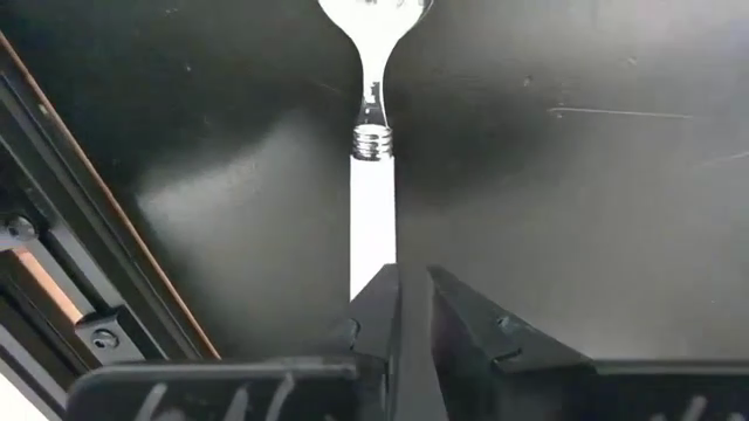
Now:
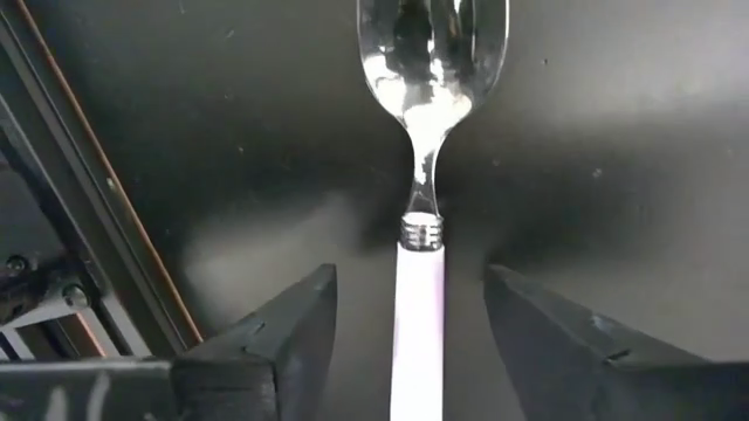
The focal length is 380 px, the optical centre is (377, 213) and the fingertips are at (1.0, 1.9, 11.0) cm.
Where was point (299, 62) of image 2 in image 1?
out of view
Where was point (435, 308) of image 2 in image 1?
[388, 214]
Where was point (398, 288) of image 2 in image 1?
[352, 197]
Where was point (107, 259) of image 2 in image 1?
[51, 189]
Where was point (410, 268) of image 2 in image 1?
[362, 176]
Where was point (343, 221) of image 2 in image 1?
[299, 139]
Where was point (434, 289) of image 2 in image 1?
[385, 195]
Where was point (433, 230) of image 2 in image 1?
[384, 141]
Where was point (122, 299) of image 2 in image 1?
[74, 231]
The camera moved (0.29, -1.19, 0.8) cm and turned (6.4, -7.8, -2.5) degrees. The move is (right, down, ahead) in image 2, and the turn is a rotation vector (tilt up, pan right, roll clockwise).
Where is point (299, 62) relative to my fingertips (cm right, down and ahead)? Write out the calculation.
In image 1: out of view, so can't triangulate
Depth: about 9.8 cm
Right of the camera = (x - centre x) * depth / focal length = (299 - 377) * 9.8 / 380 = -2.0 cm
Down from the camera = (y - centre y) * depth / focal length = (62 - 213) * 9.8 / 380 = -3.9 cm
From the fingertips = (right, down, depth) - fingertips = (-2.0, -3.9, 9.8) - (1.0, 1.9, 11.0) = (-3.0, -5.8, -1.2) cm
Between the fingers? no
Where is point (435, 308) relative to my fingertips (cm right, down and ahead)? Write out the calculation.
In image 1: (388, 214)
Lens distortion: small
Corrected for the turn = (388, 214) rotated by (-6.4, 7.8, 2.5) degrees = (440, 259)
Disparity in y = 259 - 308 = -49 px
Pixels from centre = 259 - 213 = 46 px
Depth = (focal length * move down - pixels from centre * move ahead) / disparity = (380 * (-1.19) - 46 * 0.8) / (-49) = (-452.2 - 36.8) / (-49) = -489 / (-49) = 10.0 cm
Right of the camera = (x - centre x) * depth / focal length = (435 - 377) * 10.0 / 380 = 1.5 cm
Down from the camera = (y - centre y) * depth / focal length = (308 - 213) * 10.0 / 380 = 2.5 cm
From the fingertips = (right, down, depth) - fingertips = (1.5, 2.5, 10.0) - (1.0, 1.9, 11.0) = (0.5, 0.6, -1.0) cm
Between the fingers? yes
